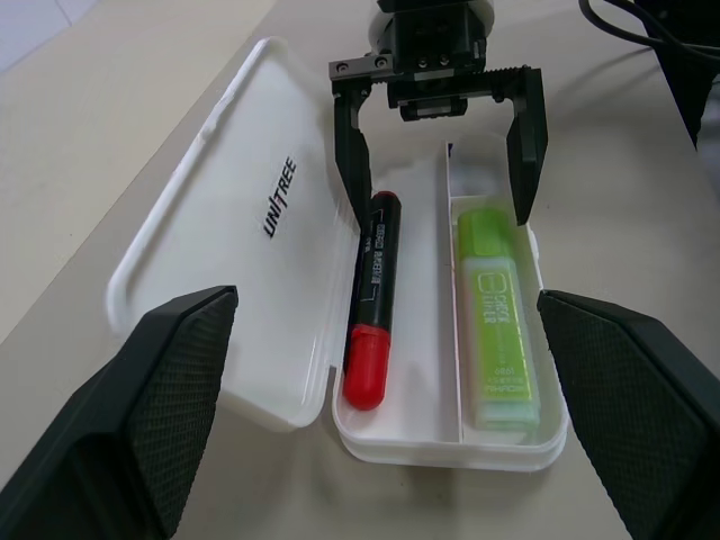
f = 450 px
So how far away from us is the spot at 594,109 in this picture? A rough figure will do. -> 29 cm
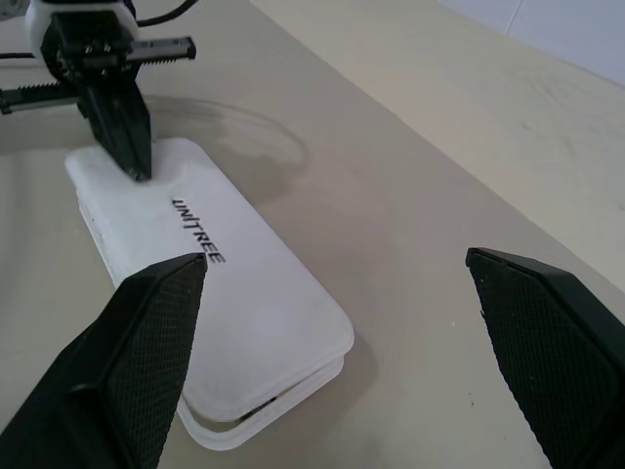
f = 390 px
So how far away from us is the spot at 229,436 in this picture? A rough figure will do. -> 15 cm
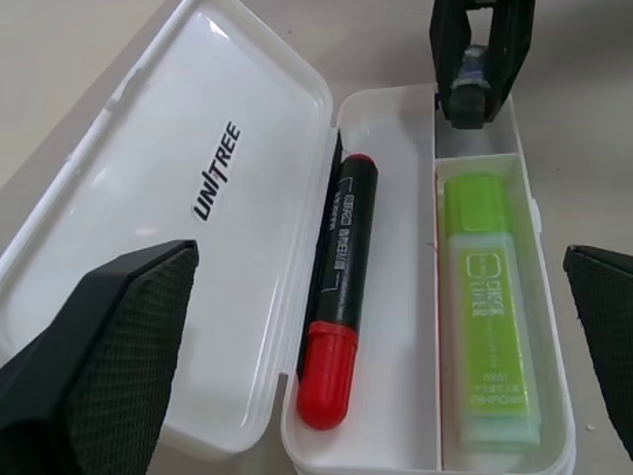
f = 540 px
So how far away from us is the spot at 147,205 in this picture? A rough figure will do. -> 17 cm
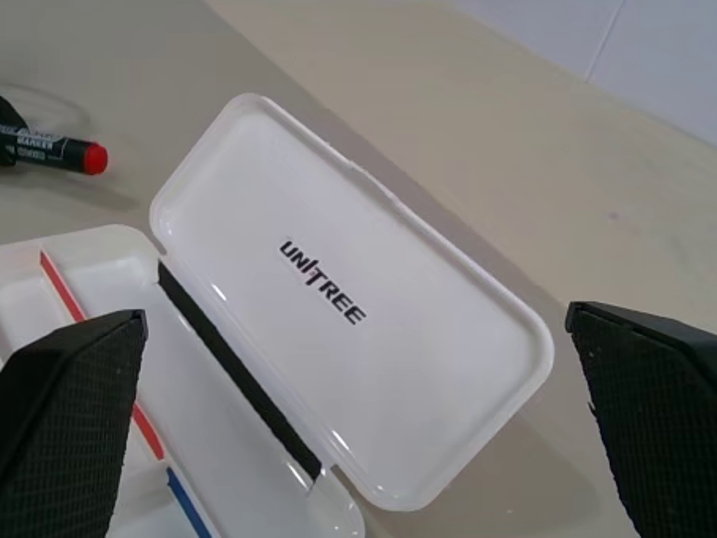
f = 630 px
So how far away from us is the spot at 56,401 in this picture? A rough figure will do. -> 7 cm
